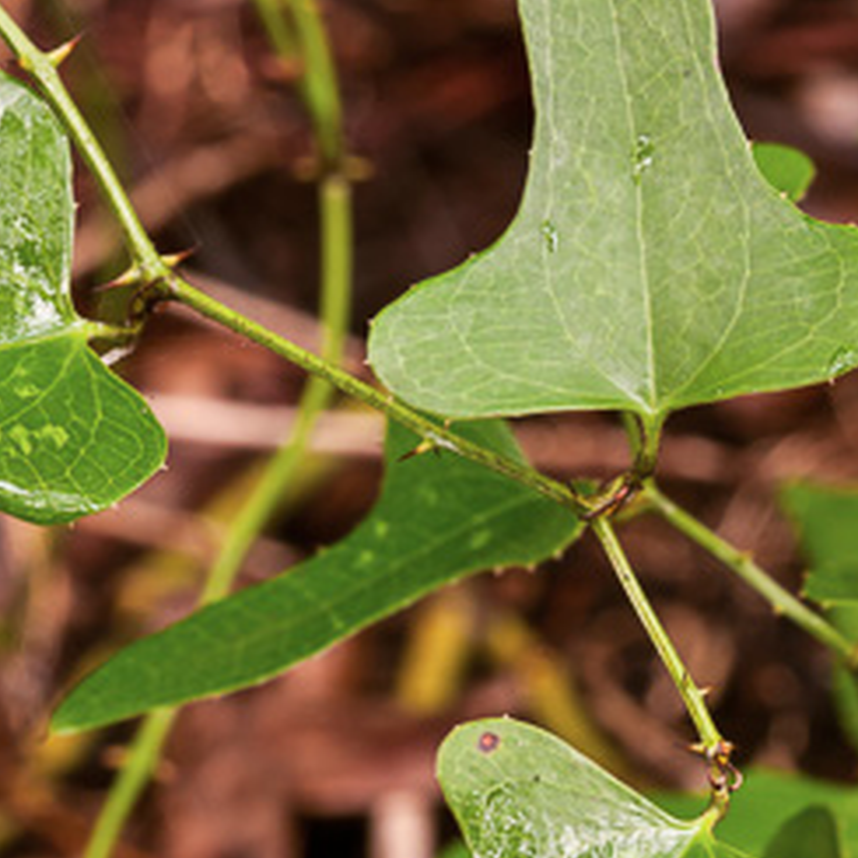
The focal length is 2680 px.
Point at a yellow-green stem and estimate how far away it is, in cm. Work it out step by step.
Pixel: (660, 642)
Endpoints: (597, 520), (719, 754)
Apparent size = √((719 − 597)² + (754 − 520)²) = 264 px
Physical size ≈ 2.9 cm
Depth = focal length × physical size / apparent size = 2680 × 2.9 / 264 = 29.4 cm
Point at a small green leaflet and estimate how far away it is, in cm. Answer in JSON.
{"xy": [632, 173], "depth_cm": 28.9}
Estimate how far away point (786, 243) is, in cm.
29.4
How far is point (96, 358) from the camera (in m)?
0.290
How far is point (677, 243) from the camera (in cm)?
29.4
